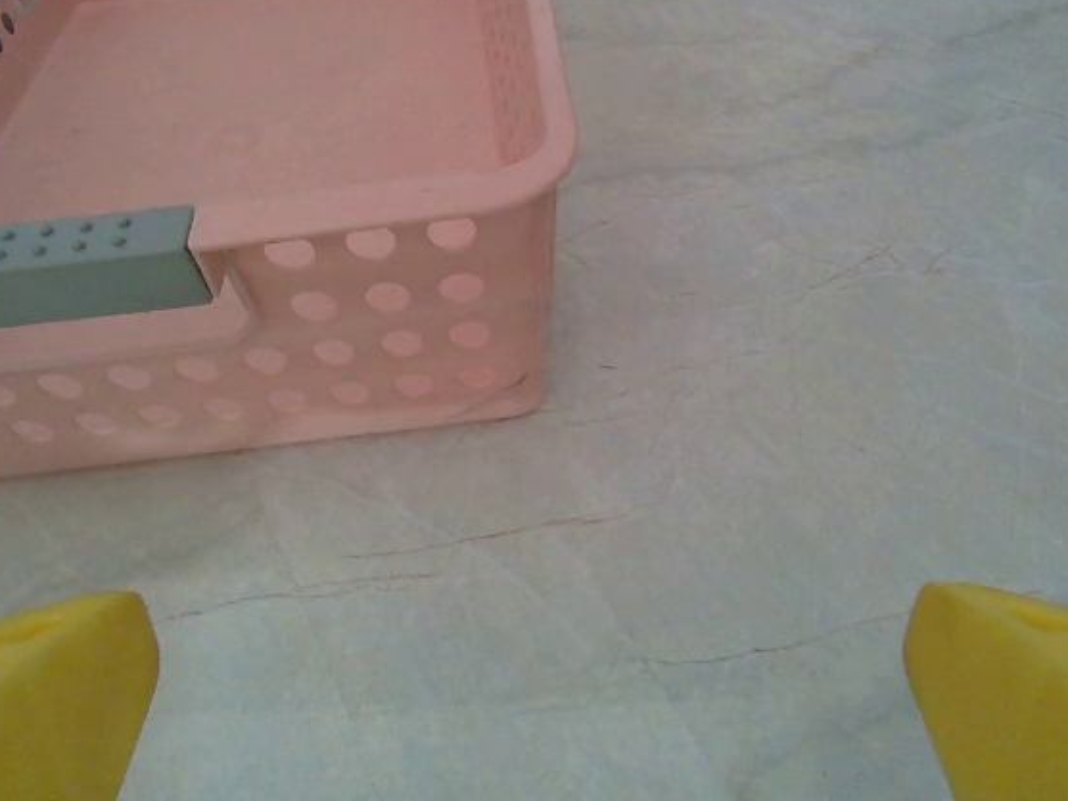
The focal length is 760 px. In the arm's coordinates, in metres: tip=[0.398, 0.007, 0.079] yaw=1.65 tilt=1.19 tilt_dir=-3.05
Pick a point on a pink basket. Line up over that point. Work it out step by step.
Pink basket: pixel (319, 64)
Where the gripper would land: (545, 761)
Offset right in the image ≈ -0.082 m
Offset up in the image ≈ 0.251 m
Image right, in the arm's axes = (cos(yaw), sin(yaw)) = (cos(1.65), sin(1.65)) = (-0.079, 0.997)
Image up, in the arm's axes = (-sin(yaw), cos(yaw)) = (-0.997, -0.079)
Move = offset right · image right + offset up · image up = -0.082 · (-0.079, 0.997) + 0.251 · (-0.997, -0.079) = (-0.244, -0.102) m
New position = tip + move = (0.398, 0.007) + (-0.244, -0.102) = (0.154, -0.095) m
Length of the move = √((-0.244)² + (-0.102)²) = 0.264 m
Lined up before moving (within 0.02 m)? 0.264 ≥ 0.02, so no
